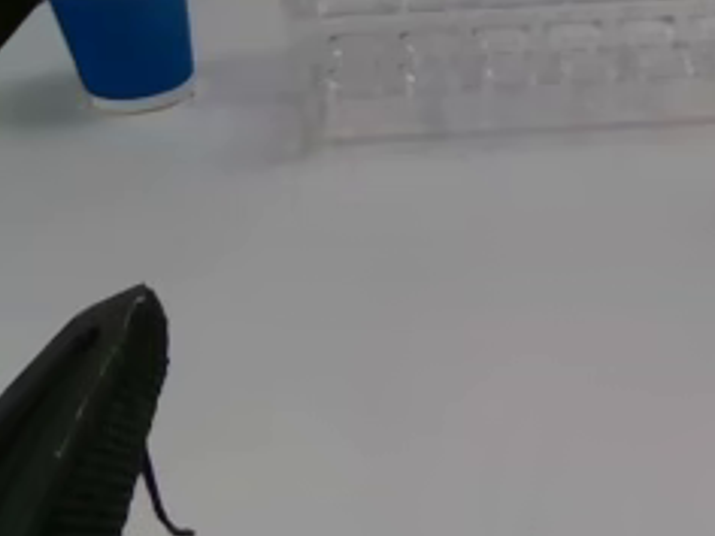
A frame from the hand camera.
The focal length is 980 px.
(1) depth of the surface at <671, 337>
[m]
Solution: 0.344
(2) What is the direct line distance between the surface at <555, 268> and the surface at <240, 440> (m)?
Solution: 0.144
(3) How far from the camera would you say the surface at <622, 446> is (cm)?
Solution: 30.2
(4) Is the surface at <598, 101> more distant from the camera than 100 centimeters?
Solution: No.
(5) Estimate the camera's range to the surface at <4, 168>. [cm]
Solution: 49.9
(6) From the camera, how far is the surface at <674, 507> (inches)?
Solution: 11.0
